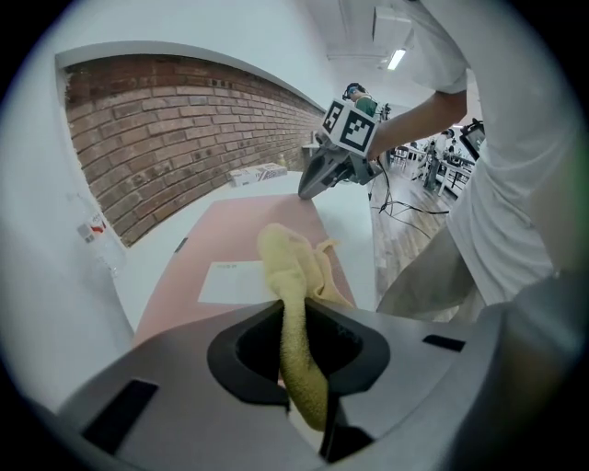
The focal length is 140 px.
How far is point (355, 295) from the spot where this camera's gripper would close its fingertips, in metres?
0.115

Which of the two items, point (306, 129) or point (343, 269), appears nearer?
point (343, 269)

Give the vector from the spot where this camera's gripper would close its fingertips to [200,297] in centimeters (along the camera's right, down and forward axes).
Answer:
(-10.7, 1.6, 1.4)

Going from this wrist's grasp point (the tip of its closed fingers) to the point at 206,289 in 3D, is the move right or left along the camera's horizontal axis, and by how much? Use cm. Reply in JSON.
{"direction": "left", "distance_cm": 10.3}

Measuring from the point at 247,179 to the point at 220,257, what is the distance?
1.596 feet

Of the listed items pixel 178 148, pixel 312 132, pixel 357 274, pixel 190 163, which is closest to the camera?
pixel 357 274

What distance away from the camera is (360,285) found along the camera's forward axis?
0.192 meters

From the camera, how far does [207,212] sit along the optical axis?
26.5 centimetres

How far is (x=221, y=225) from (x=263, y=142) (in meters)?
1.152

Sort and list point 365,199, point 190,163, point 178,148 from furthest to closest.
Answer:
point 190,163 > point 178,148 > point 365,199

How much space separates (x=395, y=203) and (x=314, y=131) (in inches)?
77.91

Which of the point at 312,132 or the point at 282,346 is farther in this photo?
the point at 312,132

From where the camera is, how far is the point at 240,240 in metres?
0.195

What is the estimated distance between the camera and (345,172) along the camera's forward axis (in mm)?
255

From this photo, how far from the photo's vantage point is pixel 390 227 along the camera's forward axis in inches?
62.07

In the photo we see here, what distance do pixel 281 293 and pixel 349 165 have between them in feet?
0.806

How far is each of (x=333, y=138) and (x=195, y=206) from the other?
481mm

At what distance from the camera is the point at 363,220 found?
330mm

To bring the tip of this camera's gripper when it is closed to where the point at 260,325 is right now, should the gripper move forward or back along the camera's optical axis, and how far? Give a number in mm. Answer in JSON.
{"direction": "back", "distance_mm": 42}

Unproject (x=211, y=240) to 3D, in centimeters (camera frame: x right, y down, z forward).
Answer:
(-12.7, 1.2, 19.7)

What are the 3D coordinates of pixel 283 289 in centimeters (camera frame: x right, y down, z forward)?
(-0.7, 4.3, 10.0)

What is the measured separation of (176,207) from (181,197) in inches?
2.26

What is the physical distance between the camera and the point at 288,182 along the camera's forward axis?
555 mm

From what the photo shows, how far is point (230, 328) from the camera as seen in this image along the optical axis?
0.188 feet

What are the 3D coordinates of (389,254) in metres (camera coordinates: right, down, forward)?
(0.981, 0.223, 1.237)

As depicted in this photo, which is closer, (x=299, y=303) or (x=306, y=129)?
(x=299, y=303)

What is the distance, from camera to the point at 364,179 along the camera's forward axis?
26.8 centimetres
